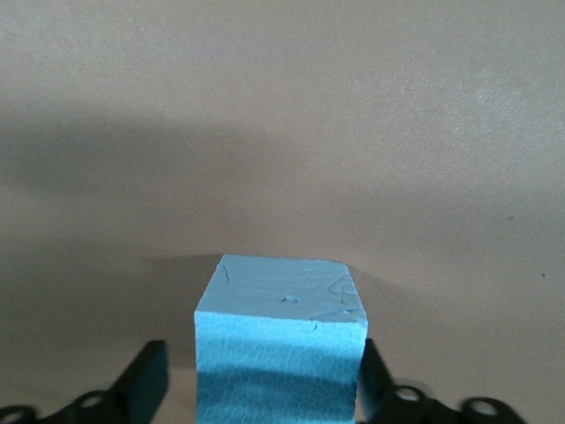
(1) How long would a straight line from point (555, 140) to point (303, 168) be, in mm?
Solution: Approximately 113 mm.
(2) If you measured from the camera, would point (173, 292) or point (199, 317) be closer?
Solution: Point (199, 317).
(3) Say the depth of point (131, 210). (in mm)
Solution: Approximately 174 mm.
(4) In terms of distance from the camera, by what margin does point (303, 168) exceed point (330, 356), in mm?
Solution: Approximately 45 mm.
